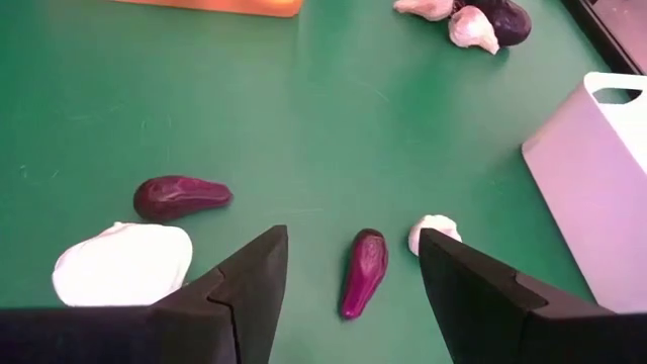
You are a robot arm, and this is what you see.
The sideways correction needed to align the end effector with the large garlic bulb near <121, 265> is 11cm left.
Reaching the small eggplant near <364, 271> means the fingers travel 1cm right, 7cm down and 8cm forward.
To point straight at the large garlic bulb near <121, 265>, the robot's hand shifts in its camera picture down.
Moving straight along its axis, the tool tip reaches the level of the large garlic bulb near <121, 265> after 4cm.
